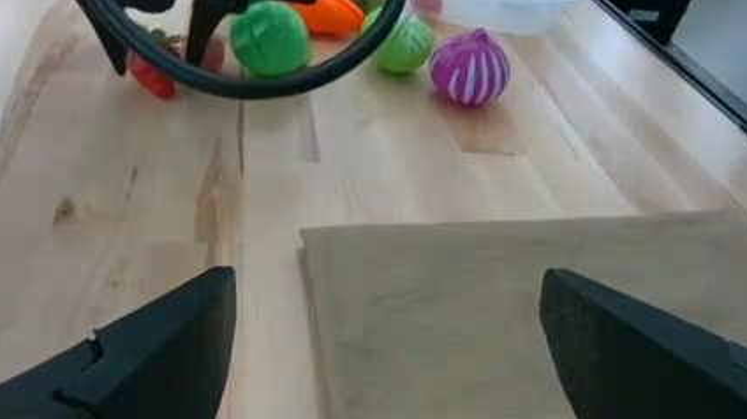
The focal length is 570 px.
Which is nearer to the fingertips of the gripper, the cloth at x=446, y=400 or the green ball at x=270, y=39? Answer in JSON.

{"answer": "cloth"}

how much distance between gripper fingers and the orange carrot at x=332, y=16
Report lengths in millimetres. Answer in JSON.

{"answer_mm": 349}

how much sideways and how much vertical for the gripper to target the magenta striped onion at x=469, y=69
Report lengths in millimetres. Answer in JSON. Count left and down as positive.

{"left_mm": -72, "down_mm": -5}

Is the magenta striped onion at x=469, y=69 still farther away than 100 millimeters along the line the tool tip is pointing? Answer in JSON.

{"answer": true}

